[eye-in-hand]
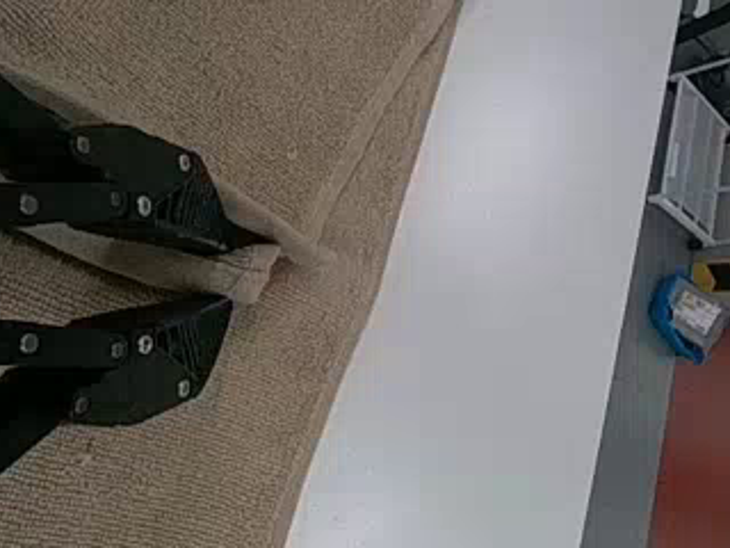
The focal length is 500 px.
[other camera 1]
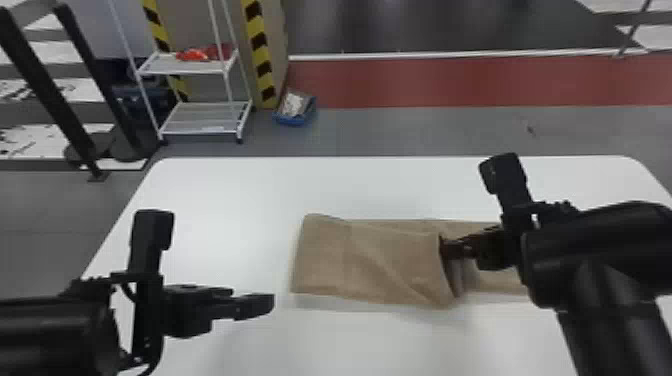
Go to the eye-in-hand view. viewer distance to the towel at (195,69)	8 in
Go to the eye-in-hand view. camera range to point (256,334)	9 in
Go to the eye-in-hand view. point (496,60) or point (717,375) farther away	Point (717,375)
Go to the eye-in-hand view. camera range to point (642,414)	67 in
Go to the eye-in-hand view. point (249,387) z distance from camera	8 in
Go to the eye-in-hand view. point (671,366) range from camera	71 in
